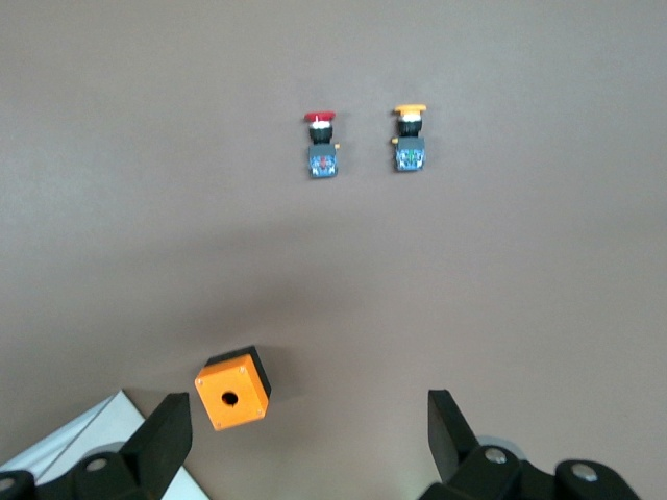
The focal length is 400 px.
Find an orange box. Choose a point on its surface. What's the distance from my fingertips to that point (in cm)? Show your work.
Where the fingertips would meet: at (309, 398), depth: about 16.4 cm
Orange box: at (232, 384), depth: about 52.6 cm
Ahead = object depth - fingertip depth = 52.6 - 16.4 = 36.2 cm
Right of the fingertips: about -12.4 cm
Down from the fingertips: about 11.5 cm
Distance = sqrt(ahead^2 + right^2 + down^2) = sqrt(36.2^2 + (-12.4)^2 + 11.5^2) = 40.0 cm
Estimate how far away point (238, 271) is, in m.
0.554
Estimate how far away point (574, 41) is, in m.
0.485
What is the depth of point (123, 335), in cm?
57.6
